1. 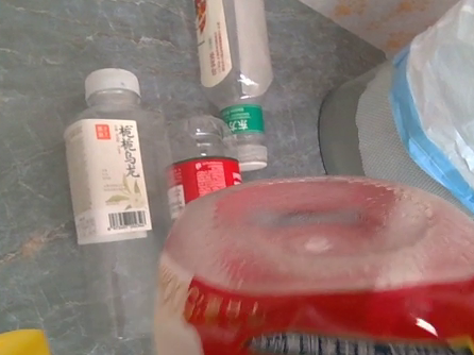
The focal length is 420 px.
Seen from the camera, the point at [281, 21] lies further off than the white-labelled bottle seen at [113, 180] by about 10.3 inches.
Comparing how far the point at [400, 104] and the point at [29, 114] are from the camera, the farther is the point at [400, 104].
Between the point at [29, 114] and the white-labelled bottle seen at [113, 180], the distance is 3.3 inches.
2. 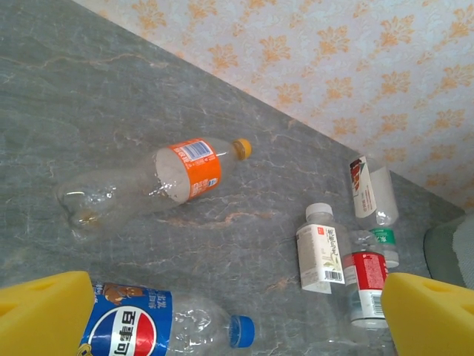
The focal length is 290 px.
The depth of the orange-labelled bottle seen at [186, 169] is 12.9 inches.
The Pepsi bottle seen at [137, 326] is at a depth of 9.6 inches.
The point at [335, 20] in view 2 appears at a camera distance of 17.8 inches.
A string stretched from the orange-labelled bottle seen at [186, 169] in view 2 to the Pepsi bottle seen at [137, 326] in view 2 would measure 6.4 inches.
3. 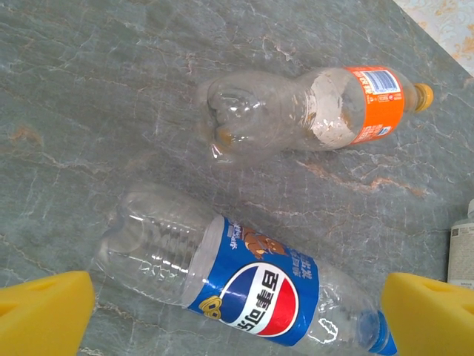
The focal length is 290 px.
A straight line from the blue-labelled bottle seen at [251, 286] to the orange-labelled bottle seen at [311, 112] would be 5.1 inches long.
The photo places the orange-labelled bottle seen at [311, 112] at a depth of 8.4 inches.
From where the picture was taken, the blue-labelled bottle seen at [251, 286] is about 6.9 inches away.
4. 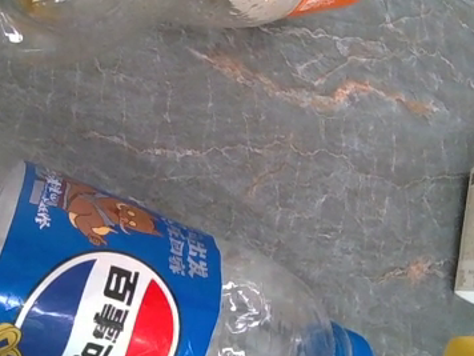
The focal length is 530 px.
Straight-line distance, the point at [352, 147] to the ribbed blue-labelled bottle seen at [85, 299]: 7.6 inches.
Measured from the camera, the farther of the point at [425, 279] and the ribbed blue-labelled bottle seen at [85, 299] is the point at [425, 279].
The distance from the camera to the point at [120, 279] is 6.3 inches.
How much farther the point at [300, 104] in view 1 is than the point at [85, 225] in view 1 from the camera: 9.7 inches.
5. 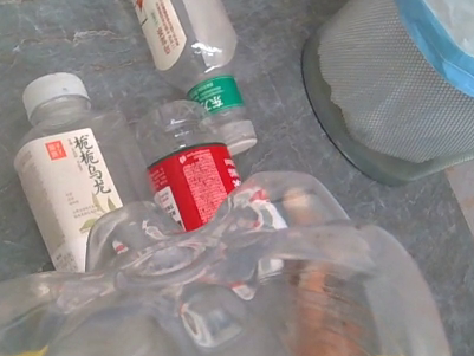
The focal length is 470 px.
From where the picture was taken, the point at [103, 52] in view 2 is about 17.7 inches away.
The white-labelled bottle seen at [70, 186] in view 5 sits 10.1 inches from the camera.
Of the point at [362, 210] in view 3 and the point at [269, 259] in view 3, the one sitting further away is the point at [362, 210] in view 3.
